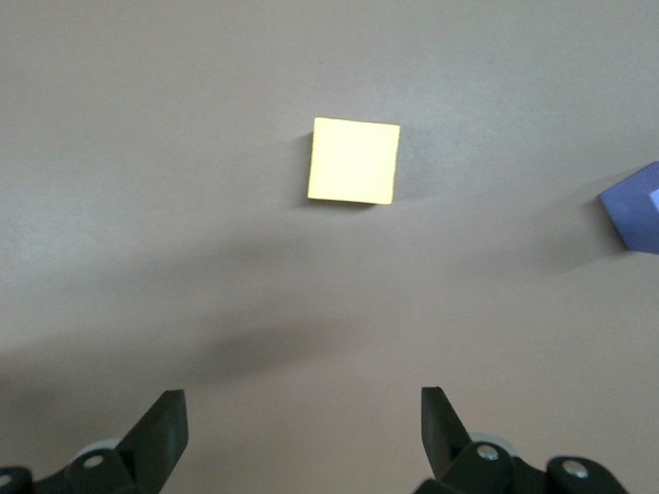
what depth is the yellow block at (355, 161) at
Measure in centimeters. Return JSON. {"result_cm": 29.7}
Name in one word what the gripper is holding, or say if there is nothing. nothing
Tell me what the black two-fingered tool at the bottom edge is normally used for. gripping and picking up objects
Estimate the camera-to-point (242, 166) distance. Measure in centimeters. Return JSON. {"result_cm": 35.2}
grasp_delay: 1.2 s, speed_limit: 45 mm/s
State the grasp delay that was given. 1.2 s
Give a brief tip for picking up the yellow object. grip it squarely by opposite sides
